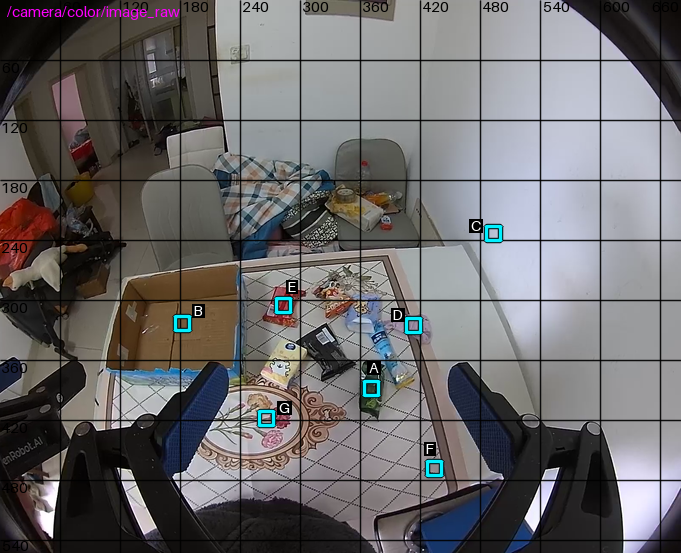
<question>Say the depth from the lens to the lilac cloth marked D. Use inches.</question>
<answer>I'd say 23.0 in.</answer>
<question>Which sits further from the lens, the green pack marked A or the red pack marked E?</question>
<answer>It would be the red pack.</answer>
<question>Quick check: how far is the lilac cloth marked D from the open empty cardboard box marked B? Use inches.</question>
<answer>Roughly 22.2 in.</answer>
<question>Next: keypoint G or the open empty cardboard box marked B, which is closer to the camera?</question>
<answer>It looks like keypoint G is nearer.</answer>
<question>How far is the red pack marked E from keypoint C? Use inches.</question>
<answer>~25.7 in</answer>
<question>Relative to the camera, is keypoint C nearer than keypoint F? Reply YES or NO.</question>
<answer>NO</answer>
